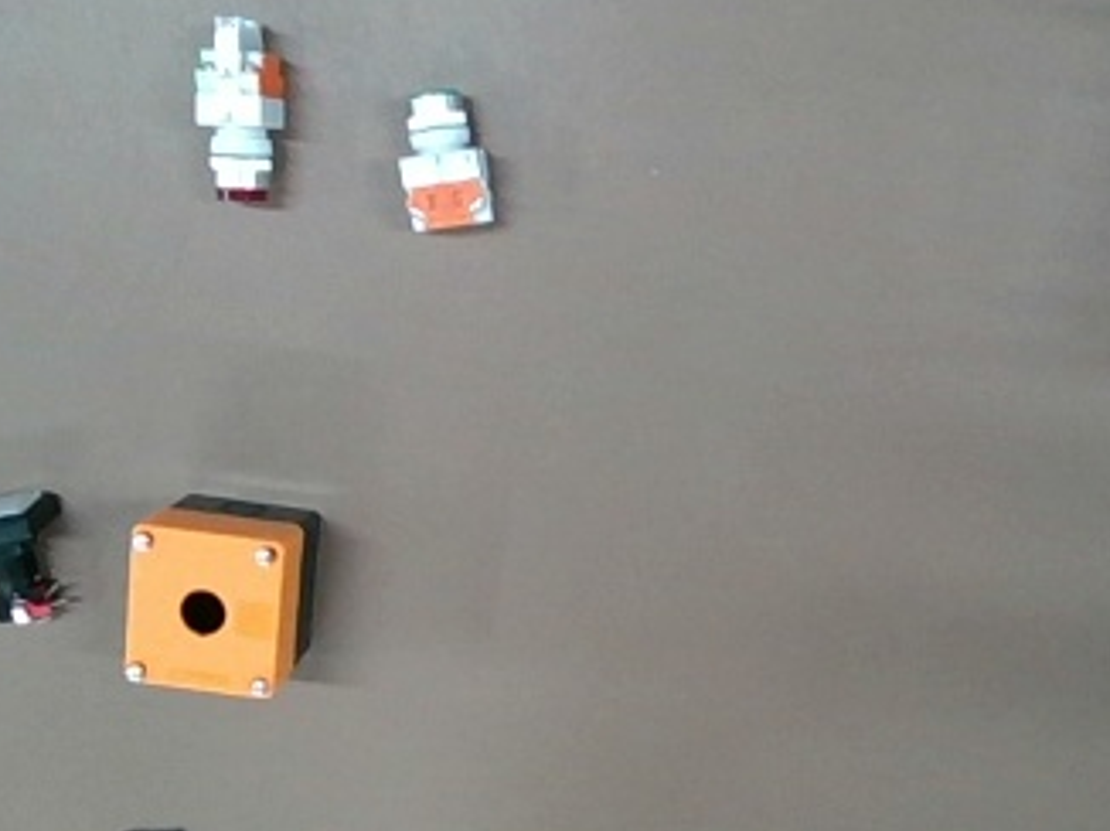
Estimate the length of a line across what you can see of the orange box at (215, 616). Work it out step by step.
Physical size: about 8.8 cm
Edges: (207, 689), (230, 503)
Size in pixels = sqrt((230 - 207)^2 + (689 - 503)^2) = 187 px
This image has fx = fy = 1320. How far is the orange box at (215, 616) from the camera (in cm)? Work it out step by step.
Distance from the camera = focal length * physical size / size in pixels = 1320 * 8.8 / 187 = 62.1 cm
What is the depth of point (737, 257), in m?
0.642
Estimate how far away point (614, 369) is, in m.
0.652
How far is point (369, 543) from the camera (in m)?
0.669
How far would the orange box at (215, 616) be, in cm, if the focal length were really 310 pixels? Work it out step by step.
Distance from the camera = focal length * physical size / size in pixels = 310 * 8.8 / 187 = 14.6 cm
